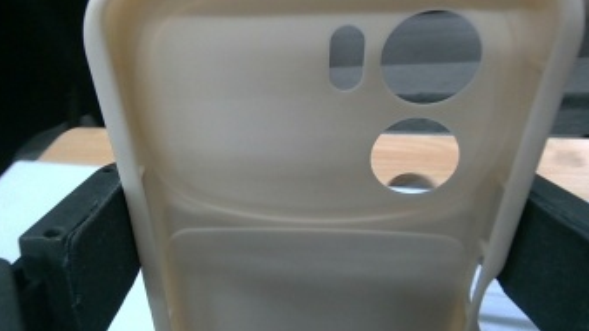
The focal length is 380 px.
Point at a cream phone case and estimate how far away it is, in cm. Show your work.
Location: (323, 185)
Opposite edges: (114, 151), (541, 151)
Size in the image = 541 - 114 = 427 px
True size ≈ 7.6 cm
Distance from the camera = focal length · true size / size in the image = 380 · 7.6 / 427 = 6.8 cm
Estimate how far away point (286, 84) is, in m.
0.07
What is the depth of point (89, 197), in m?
0.07
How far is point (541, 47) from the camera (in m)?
0.06
